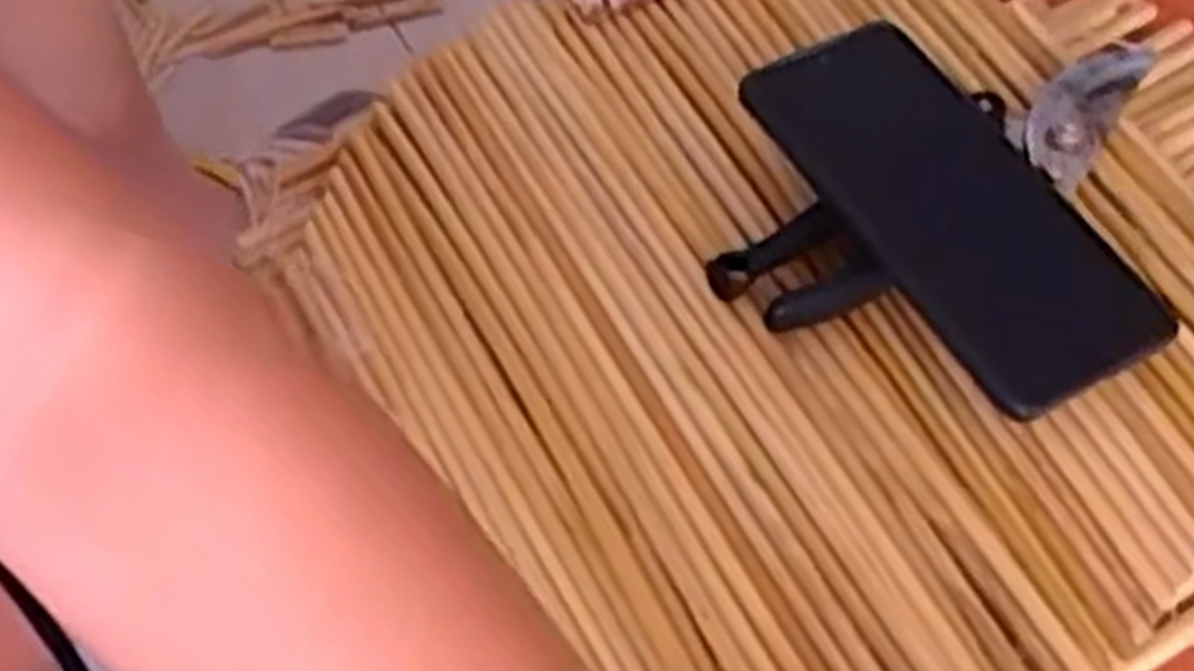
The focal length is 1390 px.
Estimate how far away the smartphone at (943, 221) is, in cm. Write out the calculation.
Edges: (712, 291), (1156, 291)
Actual size parallel to the image plane ≈ 16.2 cm
Apparent size = 1156 - 712 = 444 px
Depth = focal length · actual size / apparent size = 1390 · 16.2 / 444 = 50.7 cm
